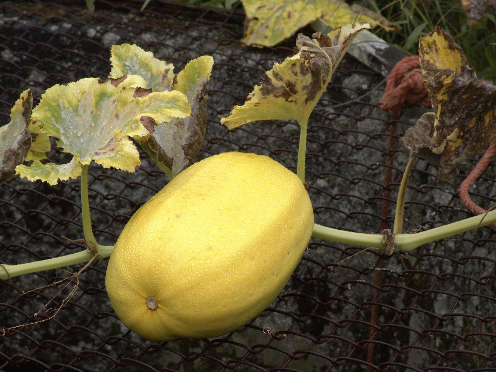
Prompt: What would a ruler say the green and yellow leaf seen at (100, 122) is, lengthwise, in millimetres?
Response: 150 mm

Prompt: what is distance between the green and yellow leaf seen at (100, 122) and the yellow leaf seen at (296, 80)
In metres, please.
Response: 0.172 m

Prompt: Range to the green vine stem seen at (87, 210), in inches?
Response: 28.9 in

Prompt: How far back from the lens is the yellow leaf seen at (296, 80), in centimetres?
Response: 75.3 cm

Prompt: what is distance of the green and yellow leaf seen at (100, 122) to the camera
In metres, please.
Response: 0.731 m

